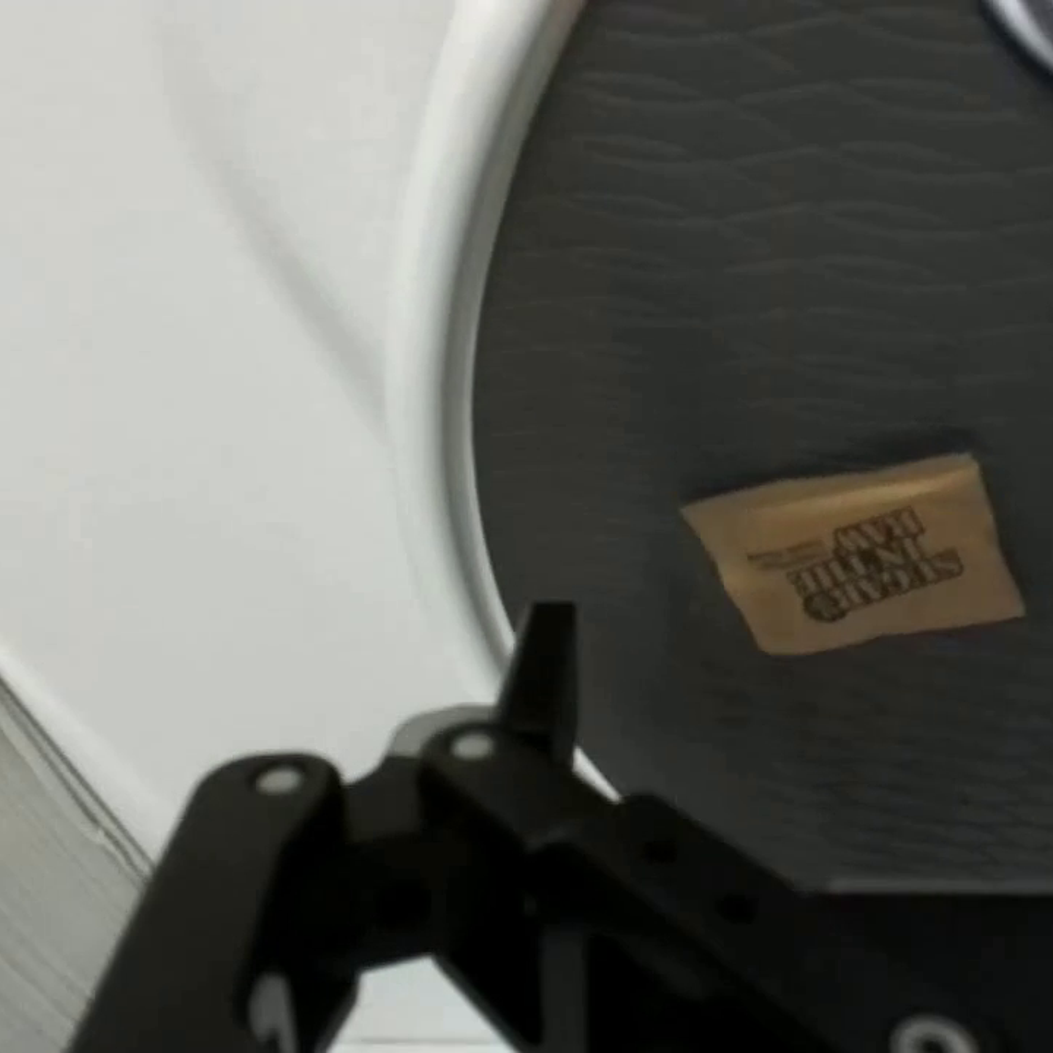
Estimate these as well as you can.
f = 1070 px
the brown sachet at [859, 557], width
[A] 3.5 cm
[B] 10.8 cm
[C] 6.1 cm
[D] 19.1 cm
C
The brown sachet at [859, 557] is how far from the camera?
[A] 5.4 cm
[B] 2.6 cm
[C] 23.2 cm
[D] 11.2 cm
C
